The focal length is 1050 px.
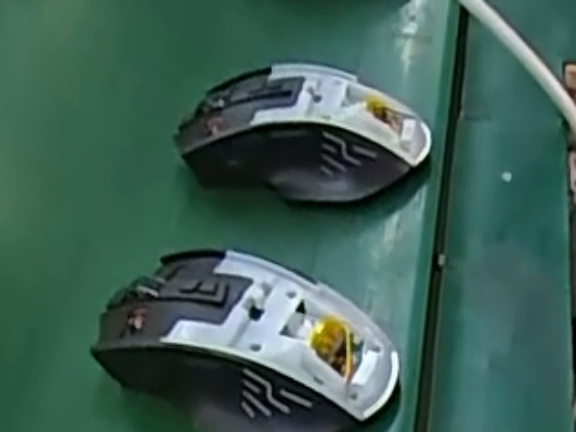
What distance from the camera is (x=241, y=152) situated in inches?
18.68

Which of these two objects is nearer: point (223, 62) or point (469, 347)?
point (469, 347)

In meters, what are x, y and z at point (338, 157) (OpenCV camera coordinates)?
(0.022, -0.026, 0.467)

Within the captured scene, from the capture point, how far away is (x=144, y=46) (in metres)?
1.721

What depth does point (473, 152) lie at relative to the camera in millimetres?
488

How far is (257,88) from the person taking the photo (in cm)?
49.0

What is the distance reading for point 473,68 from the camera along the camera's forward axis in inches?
20.16

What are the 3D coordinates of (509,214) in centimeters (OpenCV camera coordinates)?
(9.4, -0.1, 44.2)

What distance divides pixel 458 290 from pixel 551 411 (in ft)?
0.206

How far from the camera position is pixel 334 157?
0.467 metres

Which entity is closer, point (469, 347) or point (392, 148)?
point (469, 347)

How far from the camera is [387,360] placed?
387mm

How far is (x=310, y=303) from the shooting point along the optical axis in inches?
15.30

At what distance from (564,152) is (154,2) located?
127.4 cm

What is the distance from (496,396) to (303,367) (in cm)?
7.1

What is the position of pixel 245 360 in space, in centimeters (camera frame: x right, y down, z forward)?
(-1.5, 5.1, 36.8)

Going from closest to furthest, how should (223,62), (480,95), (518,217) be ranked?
(518,217)
(480,95)
(223,62)

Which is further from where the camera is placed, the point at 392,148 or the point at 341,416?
the point at 392,148

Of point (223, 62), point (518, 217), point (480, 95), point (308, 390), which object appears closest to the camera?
point (308, 390)

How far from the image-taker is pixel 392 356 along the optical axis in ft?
1.273

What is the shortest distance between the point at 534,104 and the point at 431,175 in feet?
0.195

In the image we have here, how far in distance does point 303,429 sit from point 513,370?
0.081 metres

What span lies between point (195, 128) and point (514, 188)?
0.150m
